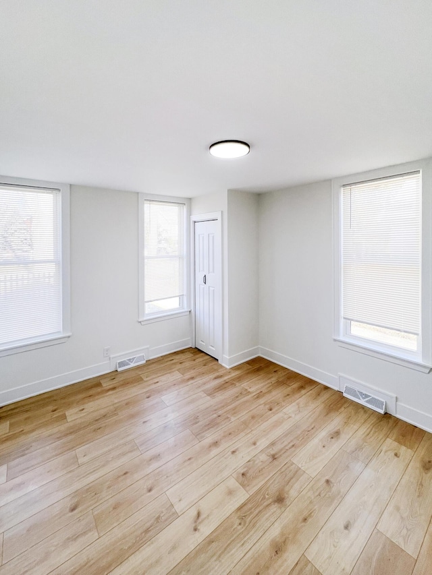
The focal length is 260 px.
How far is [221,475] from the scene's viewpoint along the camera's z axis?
1.91 m

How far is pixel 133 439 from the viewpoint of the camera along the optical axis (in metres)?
2.30

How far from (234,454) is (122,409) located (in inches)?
51.6

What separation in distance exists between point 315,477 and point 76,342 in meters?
2.95

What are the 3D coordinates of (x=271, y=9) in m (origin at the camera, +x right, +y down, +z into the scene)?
(0.18, -0.91, 0.83)

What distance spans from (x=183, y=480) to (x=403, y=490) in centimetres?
154

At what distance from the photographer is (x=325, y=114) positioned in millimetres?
1479

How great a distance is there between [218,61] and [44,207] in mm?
2777

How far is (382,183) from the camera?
2.59 m

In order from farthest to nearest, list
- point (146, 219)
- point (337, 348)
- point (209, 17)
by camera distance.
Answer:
point (146, 219) > point (337, 348) > point (209, 17)

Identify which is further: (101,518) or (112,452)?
(112,452)

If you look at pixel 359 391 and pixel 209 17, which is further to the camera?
pixel 359 391

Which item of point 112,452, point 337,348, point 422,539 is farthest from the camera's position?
point 337,348

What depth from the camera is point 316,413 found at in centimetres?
262

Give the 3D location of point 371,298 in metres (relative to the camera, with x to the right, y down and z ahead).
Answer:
(1.68, 0.12, 2.76)

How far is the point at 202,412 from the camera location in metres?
2.66

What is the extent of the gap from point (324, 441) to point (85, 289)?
3.13 metres

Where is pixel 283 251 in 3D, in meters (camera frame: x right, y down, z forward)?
(0.95, -0.50, 3.58)

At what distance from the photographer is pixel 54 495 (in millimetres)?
1771

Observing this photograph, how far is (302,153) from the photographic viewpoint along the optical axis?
2.11 m

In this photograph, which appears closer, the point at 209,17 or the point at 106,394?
the point at 209,17

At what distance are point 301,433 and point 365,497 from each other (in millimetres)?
653

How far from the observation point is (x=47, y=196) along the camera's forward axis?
9.82ft
